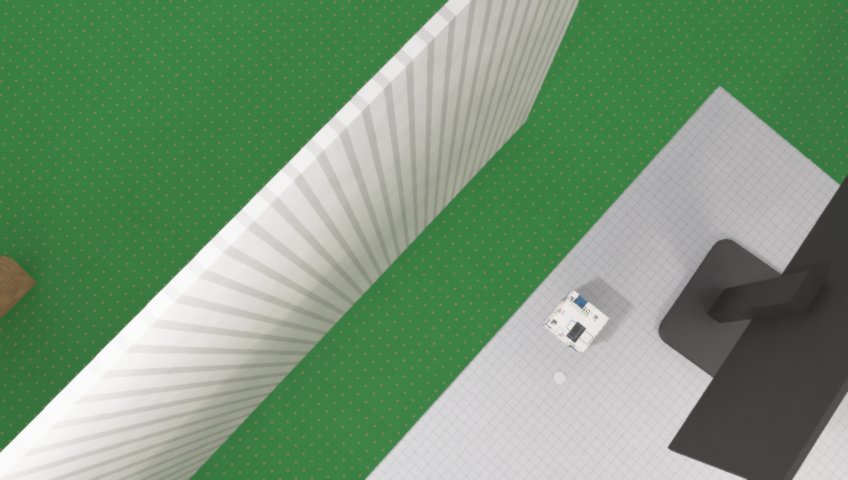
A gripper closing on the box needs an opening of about 8 centimetres.
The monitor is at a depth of 93 centimetres.
